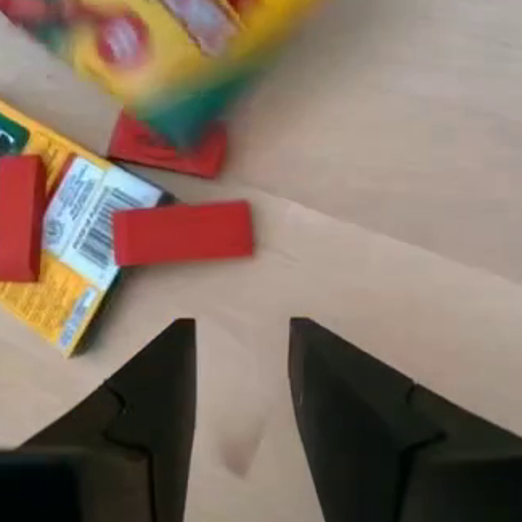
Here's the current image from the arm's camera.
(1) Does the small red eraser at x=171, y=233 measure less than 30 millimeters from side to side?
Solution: yes
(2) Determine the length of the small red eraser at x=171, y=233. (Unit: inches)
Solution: 1.9 inches
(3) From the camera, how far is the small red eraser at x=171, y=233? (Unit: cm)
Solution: 18.5 centimeters
